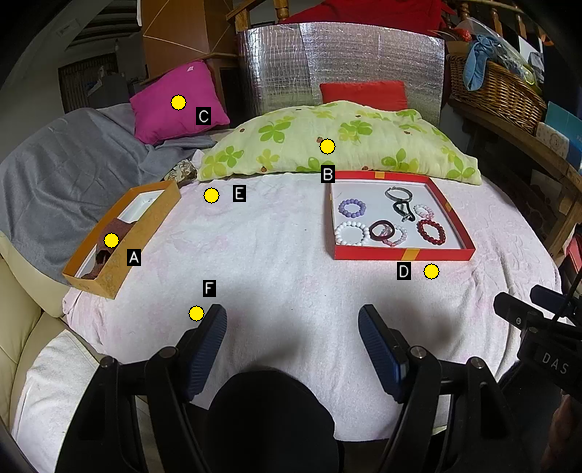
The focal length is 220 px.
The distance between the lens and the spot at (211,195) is 548 millimeters.
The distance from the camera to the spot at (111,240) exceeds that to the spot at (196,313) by 59 millimeters.
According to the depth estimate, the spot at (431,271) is 308 millimeters from the camera.
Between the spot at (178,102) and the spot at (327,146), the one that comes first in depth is the spot at (327,146).
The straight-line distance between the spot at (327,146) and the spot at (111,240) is 568 millimeters.
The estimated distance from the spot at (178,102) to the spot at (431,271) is 955 millimeters.
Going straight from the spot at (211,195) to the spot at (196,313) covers 347 millimeters.
